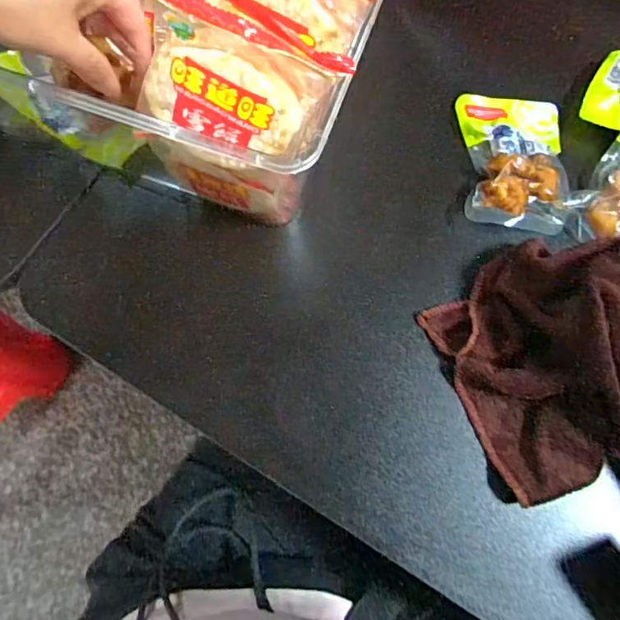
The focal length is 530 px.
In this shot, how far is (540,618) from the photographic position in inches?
13.62

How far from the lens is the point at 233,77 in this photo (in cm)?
22.6

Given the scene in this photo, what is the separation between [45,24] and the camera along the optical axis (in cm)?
23.7

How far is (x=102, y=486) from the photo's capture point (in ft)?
3.637

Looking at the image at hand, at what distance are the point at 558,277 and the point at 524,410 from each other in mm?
91

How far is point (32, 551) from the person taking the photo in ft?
3.536

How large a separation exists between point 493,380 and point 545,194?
0.467 ft

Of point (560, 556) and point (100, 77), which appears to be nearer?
point (100, 77)

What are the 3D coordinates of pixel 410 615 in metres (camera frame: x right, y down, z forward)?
(0.072, 0.208, 0.425)

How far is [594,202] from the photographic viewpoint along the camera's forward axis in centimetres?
38.4

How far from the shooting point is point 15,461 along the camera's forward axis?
110.9 centimetres

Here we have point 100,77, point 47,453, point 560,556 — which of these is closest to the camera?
point 100,77

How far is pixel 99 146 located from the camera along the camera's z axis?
38.6 cm

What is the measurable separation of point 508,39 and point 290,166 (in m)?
0.419

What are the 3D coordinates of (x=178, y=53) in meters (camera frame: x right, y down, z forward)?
(-0.062, -0.122, 0.226)

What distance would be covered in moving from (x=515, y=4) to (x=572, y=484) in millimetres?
445

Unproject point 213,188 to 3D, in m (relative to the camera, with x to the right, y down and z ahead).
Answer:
(-0.066, -0.087, 0.346)

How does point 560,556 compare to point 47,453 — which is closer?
point 560,556

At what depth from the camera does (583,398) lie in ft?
1.088

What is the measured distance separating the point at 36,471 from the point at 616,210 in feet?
3.691

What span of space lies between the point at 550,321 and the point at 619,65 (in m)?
0.247

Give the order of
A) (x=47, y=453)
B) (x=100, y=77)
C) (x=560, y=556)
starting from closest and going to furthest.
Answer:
(x=100, y=77) < (x=560, y=556) < (x=47, y=453)
